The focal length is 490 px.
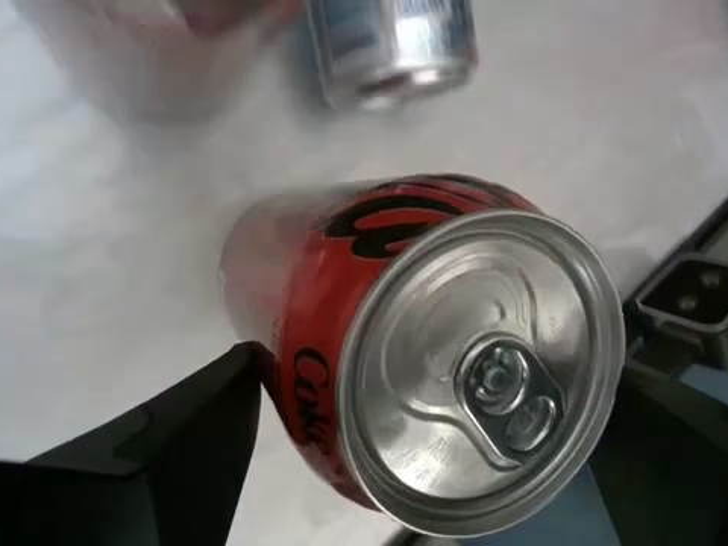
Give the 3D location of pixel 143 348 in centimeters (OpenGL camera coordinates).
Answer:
(-7.6, -2.6, -16.7)

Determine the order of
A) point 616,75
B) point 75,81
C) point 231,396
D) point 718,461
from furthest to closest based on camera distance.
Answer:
point 616,75 > point 75,81 > point 231,396 > point 718,461

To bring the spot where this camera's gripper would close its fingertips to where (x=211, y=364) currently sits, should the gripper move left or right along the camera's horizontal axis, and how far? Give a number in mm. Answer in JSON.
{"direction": "left", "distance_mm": 38}

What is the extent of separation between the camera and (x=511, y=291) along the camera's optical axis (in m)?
0.078

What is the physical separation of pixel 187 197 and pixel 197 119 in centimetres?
2.6

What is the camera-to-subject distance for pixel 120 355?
165mm

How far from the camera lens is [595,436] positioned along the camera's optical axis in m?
0.085

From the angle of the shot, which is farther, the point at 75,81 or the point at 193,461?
the point at 75,81

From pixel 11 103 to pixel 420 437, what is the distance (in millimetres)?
152

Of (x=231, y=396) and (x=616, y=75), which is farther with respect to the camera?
(x=616, y=75)

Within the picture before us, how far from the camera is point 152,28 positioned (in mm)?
153

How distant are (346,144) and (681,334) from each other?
183mm

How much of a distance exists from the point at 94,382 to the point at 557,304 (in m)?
0.151

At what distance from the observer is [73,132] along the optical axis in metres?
0.150

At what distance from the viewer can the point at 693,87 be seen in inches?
9.01

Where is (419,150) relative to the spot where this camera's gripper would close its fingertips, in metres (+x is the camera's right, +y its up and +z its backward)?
(0.012, 0.067, -0.080)

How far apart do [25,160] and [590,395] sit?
165mm

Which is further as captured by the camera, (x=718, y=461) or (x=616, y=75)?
(x=616, y=75)

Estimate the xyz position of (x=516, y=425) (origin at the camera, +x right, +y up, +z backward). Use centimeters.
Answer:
(2.5, -2.5, -8.0)

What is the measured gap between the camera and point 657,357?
0.239 metres

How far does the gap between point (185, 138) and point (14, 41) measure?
0.053 metres

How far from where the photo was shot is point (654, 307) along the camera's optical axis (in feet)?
0.783

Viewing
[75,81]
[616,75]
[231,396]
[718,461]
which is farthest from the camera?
[616,75]

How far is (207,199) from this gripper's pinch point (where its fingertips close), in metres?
0.096

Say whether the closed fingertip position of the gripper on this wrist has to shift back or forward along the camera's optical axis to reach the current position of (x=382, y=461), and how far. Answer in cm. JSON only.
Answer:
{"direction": "back", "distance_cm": 3.4}

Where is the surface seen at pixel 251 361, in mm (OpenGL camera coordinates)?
(-22, -17, -95)

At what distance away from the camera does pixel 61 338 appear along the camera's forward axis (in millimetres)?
158
